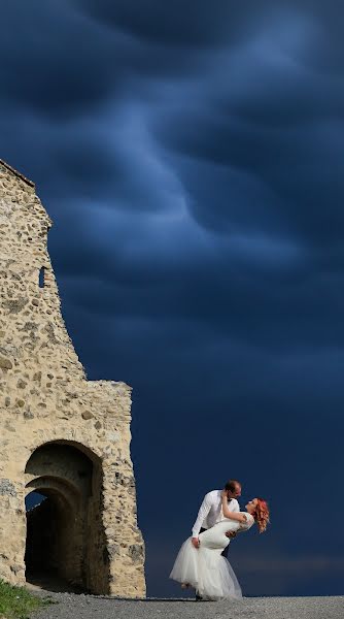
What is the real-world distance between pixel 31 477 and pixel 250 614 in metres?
10.1

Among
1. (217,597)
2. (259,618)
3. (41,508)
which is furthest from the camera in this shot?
(41,508)

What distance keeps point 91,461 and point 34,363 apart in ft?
9.46

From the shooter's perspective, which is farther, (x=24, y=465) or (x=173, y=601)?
(x=24, y=465)

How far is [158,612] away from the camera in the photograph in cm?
1380

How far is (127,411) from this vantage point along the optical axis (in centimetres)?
2266

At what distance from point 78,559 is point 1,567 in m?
2.95

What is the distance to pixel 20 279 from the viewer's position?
888 inches

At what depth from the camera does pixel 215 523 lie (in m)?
14.8

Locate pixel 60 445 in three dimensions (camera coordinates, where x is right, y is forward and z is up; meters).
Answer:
(-2.76, 22.48, -3.35)

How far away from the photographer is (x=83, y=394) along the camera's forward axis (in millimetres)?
22266

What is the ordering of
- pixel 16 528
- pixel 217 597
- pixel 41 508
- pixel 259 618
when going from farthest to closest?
pixel 41 508
pixel 16 528
pixel 217 597
pixel 259 618

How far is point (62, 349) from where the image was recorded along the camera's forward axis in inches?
885

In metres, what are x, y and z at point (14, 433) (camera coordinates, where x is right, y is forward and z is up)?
(-3.64, 21.08, -2.88)

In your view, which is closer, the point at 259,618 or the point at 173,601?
the point at 259,618

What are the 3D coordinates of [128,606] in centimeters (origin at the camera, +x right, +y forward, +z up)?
(-74, 1530, -498)

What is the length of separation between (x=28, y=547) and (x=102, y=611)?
10987mm

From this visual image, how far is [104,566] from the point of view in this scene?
21.1 metres

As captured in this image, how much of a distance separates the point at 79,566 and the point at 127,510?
200 cm

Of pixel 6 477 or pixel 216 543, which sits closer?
pixel 216 543

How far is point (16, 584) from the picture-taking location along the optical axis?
19.7 meters

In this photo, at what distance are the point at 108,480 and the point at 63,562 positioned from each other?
9.36 ft

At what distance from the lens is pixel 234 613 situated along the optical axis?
41.8 feet
